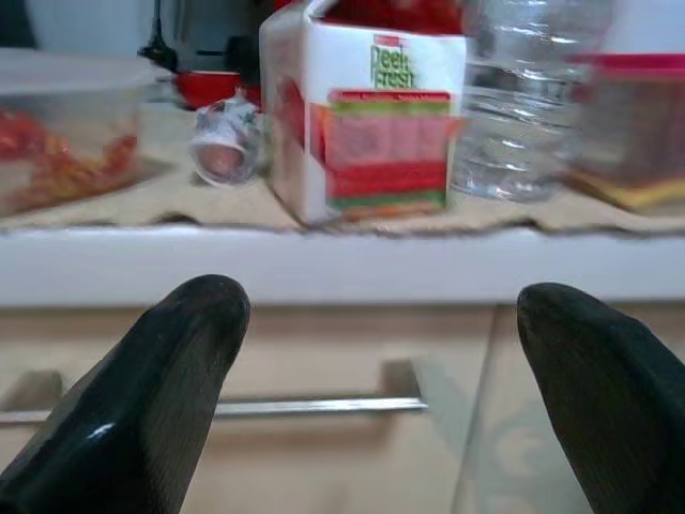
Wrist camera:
Question: Is a red-and-white carton in the frame?
Answer: Yes.

Question: what is distance of the surface at (415, 403) to the camera
Answer: Approximately 277 mm.

